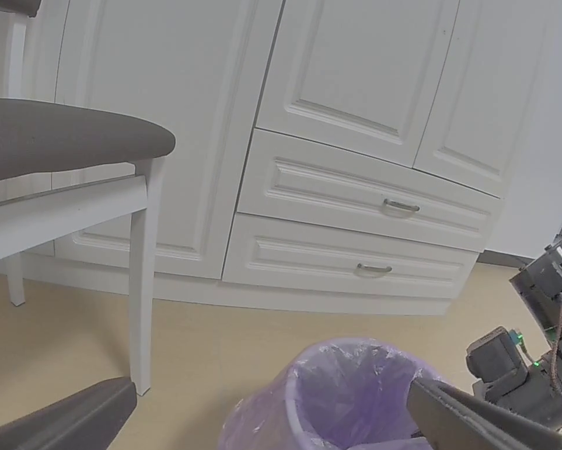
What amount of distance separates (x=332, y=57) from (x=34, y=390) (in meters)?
0.832

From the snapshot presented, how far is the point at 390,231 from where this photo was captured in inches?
29.79

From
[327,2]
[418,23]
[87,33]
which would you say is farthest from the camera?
[418,23]

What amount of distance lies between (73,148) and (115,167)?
410 millimetres

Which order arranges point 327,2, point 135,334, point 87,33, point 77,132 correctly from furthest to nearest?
1. point 327,2
2. point 87,33
3. point 135,334
4. point 77,132

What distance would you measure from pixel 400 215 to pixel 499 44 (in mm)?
539

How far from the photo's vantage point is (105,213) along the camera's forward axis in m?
0.277

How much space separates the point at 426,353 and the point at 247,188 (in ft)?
2.171

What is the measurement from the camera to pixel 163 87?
522 mm

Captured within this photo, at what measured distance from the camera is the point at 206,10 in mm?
483

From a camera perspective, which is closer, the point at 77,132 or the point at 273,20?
the point at 77,132

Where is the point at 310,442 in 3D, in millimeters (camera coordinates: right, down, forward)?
(26, 186, 223)

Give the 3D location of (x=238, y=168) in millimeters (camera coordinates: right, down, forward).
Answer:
(-87, -118, 615)

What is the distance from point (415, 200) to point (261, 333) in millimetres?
508

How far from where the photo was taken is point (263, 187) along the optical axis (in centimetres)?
64.2

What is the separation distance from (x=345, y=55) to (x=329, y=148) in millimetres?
198

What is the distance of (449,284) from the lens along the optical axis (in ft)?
2.965

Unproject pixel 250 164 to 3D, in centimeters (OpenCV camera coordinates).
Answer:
(-6.3, -12.5, 61.7)

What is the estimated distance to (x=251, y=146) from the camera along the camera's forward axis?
0.602m

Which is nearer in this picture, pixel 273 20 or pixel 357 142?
pixel 273 20

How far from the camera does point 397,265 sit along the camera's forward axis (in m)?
0.817

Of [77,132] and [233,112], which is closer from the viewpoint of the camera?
[77,132]

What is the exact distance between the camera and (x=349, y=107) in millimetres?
617
